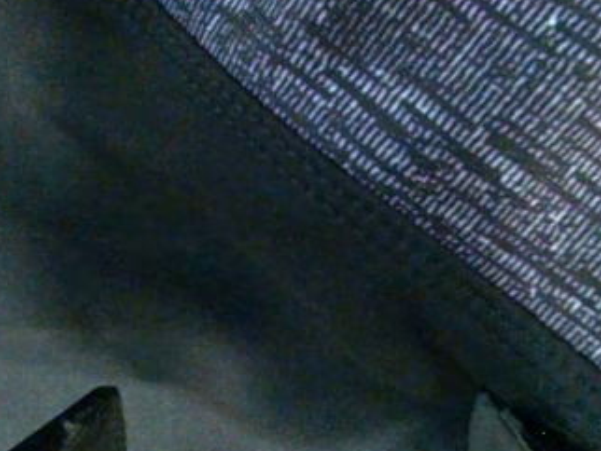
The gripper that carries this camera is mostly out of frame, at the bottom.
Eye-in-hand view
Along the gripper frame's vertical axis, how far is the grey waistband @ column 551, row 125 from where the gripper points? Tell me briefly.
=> Go 1.9 in up.
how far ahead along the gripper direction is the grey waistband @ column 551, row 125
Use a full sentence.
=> The remaining forward travel before the fingers are even with the grey waistband @ column 551, row 125 is 0.3 in.
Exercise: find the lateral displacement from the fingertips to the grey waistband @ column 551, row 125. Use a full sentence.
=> To be in line with the grey waistband @ column 551, row 125, the fingertips should slide 1.4 in right.
